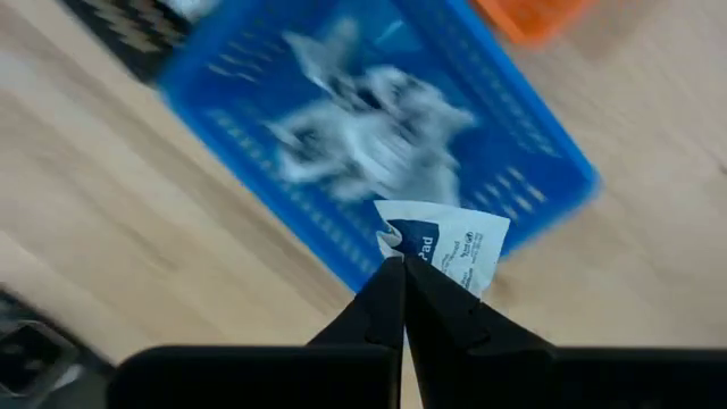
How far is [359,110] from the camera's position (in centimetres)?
18.6

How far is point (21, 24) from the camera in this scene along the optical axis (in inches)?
8.00

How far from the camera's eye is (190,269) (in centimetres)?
24.5

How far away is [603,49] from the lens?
18.2cm

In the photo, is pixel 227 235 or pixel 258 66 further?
pixel 227 235

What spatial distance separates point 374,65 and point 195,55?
8.6 centimetres

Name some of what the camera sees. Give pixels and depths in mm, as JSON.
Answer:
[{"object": "blue tray", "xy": [534, 153], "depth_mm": 174}]

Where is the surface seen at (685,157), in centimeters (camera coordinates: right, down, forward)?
(17.2, -2.6, 19.5)

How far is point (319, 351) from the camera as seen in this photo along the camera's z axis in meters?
0.034

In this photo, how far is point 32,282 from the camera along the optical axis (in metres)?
0.262

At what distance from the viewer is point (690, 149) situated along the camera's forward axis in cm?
19.4

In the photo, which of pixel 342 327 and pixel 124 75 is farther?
pixel 124 75

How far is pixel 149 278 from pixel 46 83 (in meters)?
0.133

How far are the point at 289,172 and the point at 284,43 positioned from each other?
0.066 metres

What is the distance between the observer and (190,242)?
0.238 meters

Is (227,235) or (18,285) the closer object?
(227,235)

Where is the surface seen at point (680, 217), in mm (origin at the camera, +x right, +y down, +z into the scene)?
(179, 6, 206)
